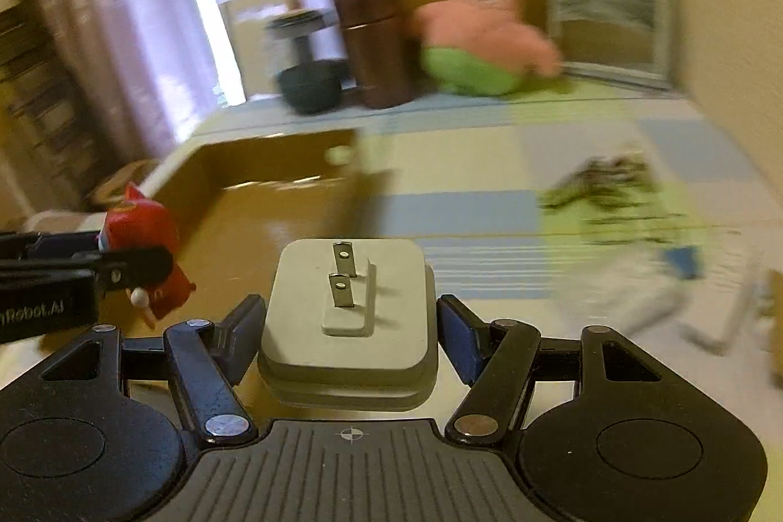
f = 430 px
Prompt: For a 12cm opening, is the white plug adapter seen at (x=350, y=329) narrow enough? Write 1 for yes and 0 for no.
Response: 1

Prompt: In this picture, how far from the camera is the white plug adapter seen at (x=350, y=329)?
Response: 11.5cm

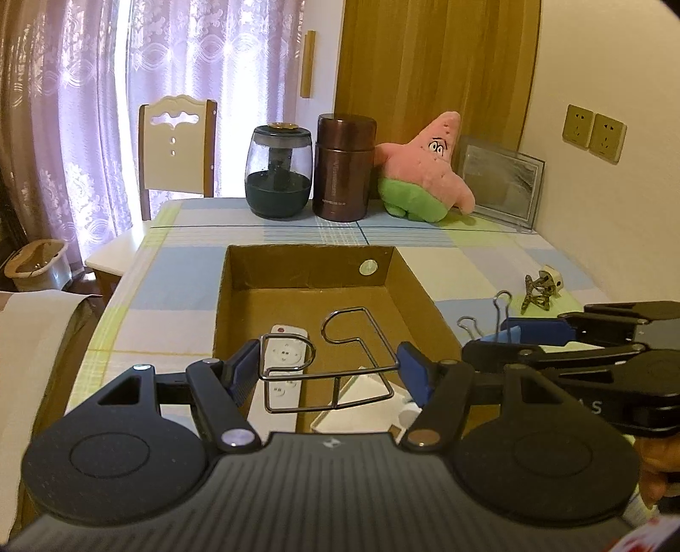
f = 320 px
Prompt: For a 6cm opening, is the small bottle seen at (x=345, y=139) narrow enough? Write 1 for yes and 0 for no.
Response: 0

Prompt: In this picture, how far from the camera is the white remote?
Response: 29.8cm

